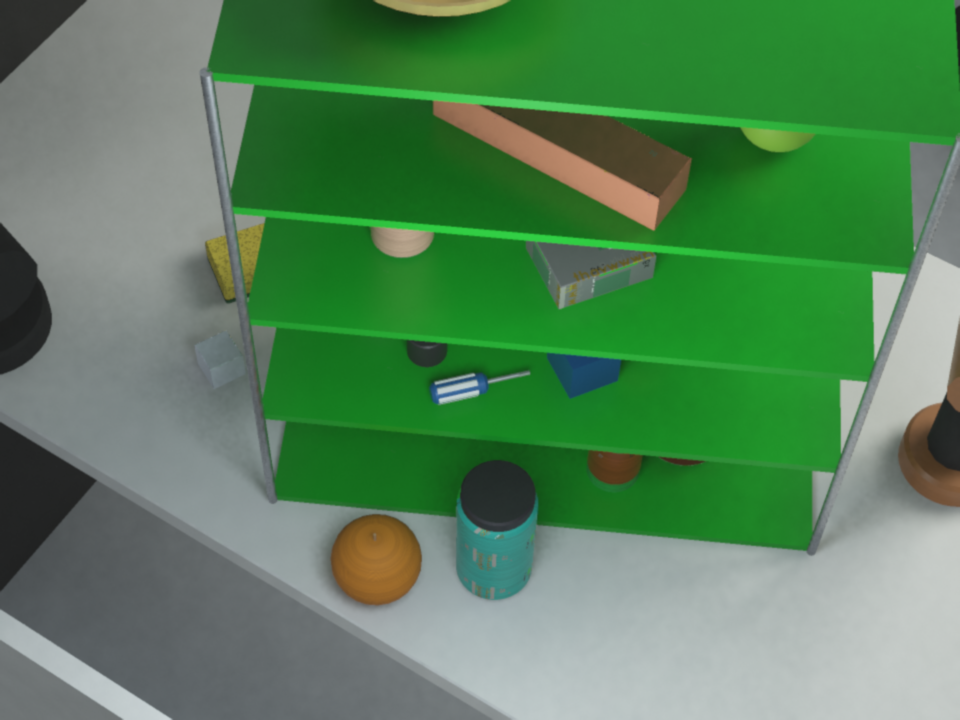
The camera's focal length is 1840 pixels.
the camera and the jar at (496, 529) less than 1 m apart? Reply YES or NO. NO
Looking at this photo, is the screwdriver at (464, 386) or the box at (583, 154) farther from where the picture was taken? screwdriver
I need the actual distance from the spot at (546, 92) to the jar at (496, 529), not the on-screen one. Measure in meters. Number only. 0.47
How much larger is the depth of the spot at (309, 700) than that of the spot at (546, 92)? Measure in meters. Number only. 1.29
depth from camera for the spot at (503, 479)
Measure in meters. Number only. 1.60
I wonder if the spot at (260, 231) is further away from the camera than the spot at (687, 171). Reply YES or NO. YES
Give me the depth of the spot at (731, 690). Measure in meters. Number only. 1.66
